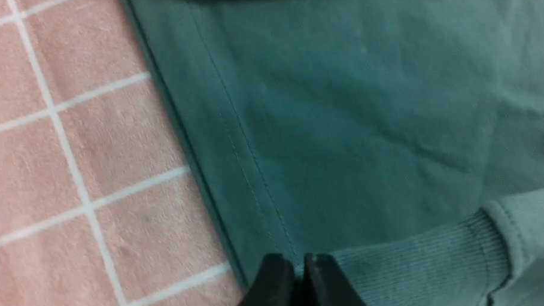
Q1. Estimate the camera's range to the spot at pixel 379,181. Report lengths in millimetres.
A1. 216 mm

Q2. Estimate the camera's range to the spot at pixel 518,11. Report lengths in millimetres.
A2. 224 mm

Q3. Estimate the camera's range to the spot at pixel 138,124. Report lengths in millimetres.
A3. 216 mm

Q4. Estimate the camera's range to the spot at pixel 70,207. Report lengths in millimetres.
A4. 209 mm

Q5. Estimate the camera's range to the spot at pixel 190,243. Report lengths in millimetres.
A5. 210 mm

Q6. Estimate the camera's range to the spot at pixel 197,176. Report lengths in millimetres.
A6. 214 mm

